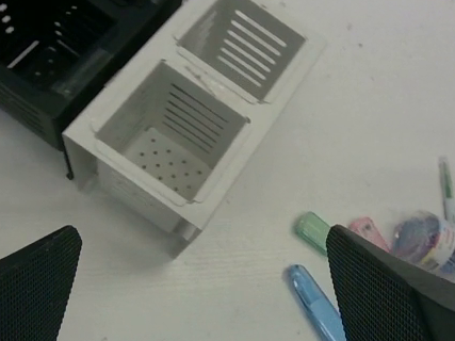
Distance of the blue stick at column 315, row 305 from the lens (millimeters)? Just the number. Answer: 383
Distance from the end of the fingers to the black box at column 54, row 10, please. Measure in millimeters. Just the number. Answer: 268
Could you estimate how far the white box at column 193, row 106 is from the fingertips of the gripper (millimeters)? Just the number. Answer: 184
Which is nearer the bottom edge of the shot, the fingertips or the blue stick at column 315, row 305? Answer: the blue stick at column 315, row 305
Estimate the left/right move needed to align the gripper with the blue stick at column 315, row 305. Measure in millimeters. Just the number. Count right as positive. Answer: 97
